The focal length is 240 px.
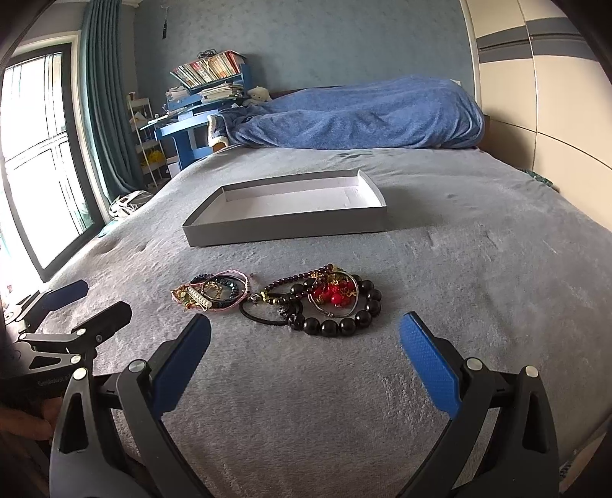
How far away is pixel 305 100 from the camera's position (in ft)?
3.75

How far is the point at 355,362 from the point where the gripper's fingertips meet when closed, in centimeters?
6.1

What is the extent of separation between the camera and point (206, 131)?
1830mm

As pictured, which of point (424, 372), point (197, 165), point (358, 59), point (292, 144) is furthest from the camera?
point (358, 59)

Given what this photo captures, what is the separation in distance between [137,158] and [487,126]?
8.899 feet

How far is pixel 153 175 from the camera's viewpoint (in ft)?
6.16

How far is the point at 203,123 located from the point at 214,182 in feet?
3.65

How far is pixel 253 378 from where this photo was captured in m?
0.15

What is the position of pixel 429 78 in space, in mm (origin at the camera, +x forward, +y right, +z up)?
(894, 698, 955)

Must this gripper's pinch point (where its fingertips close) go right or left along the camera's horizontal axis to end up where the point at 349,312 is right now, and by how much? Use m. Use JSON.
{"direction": "right", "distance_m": 0.039}

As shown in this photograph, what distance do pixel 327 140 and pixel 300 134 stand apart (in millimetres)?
135

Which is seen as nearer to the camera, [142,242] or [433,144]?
[142,242]

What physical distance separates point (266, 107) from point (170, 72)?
50.97 inches

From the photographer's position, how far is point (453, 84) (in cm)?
78.3

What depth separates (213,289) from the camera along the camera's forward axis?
24.0cm

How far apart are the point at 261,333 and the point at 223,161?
856 mm

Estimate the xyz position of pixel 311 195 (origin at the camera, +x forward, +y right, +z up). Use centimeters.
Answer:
(43.7, 1.6, 10.6)

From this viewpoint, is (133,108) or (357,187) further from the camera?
(133,108)

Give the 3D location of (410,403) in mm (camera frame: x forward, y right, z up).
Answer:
(118, 70, -98)

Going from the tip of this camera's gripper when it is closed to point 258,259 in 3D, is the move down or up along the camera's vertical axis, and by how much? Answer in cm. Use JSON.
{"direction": "up", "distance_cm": 2.7}

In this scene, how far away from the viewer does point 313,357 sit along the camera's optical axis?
6.37 inches

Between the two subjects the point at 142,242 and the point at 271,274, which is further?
the point at 142,242

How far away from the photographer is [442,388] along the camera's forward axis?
0.06m

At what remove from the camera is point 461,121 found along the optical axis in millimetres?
727

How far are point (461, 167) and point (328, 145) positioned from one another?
1.972ft

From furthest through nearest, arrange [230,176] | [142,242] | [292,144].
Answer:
[292,144] → [230,176] → [142,242]

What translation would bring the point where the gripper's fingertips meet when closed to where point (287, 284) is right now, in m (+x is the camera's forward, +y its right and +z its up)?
(0.111, -0.017, 0.003)
